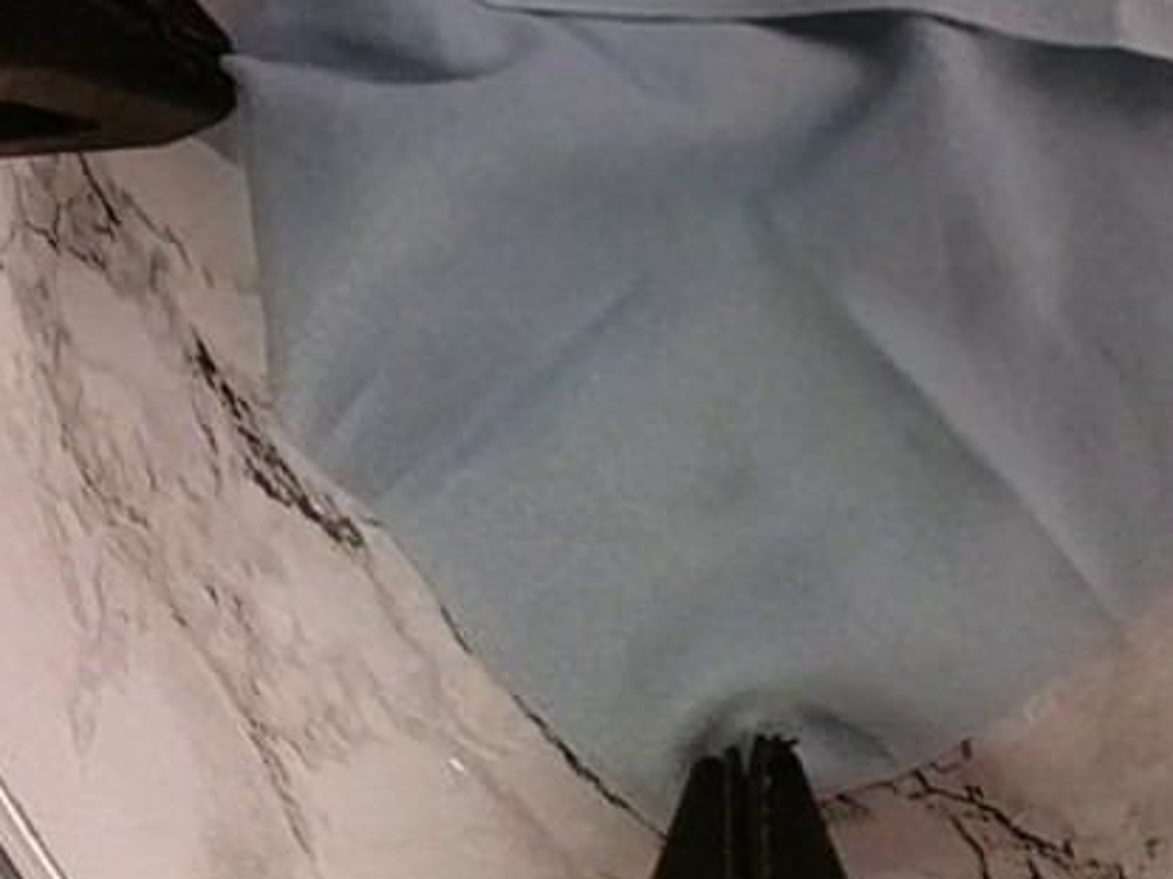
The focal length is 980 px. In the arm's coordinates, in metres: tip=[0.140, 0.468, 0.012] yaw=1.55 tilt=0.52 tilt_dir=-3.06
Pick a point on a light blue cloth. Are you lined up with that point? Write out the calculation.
Light blue cloth: at (829, 224)
Going straight down, the gripper lands at: (746, 792)
Gap right in the image: about 0.010 m
Gap up in the image: about 0.059 m
Image right, in the arm's axes = (cos(yaw), sin(yaw)) = (cos(1.55), sin(1.55)) = (0.021, 1.000)
Image up, in the arm's axes = (-sin(yaw), cos(yaw)) = (-1.000, 0.021)
Move = gap right * image right + gap up * image up = 0.010 * (0.021, 1.000) + 0.059 * (-1.000, 0.021) = (-0.059, 0.011) m
Goal = tip + move = (0.140, 0.468) + (-0.059, 0.011) = (0.081, 0.479) m
Length of the move = sqrt((-0.059)^2 + 0.011^2) = 0.060 m
Lined up (within 0.02 m)? 0.060 >= 0.02, so no
